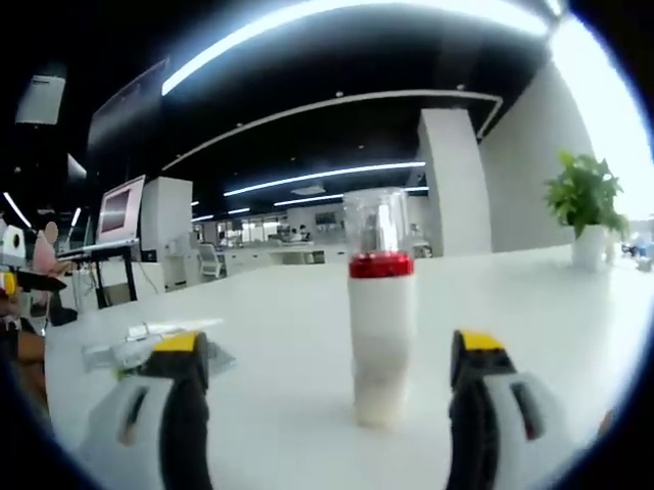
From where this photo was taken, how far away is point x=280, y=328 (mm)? Estimated at 347 mm.
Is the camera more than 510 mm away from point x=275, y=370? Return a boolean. false
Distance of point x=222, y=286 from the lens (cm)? About 67.3 cm from the camera.
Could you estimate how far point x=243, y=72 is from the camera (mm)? Somewhere near 1665 mm.
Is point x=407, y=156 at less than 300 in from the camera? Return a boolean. true
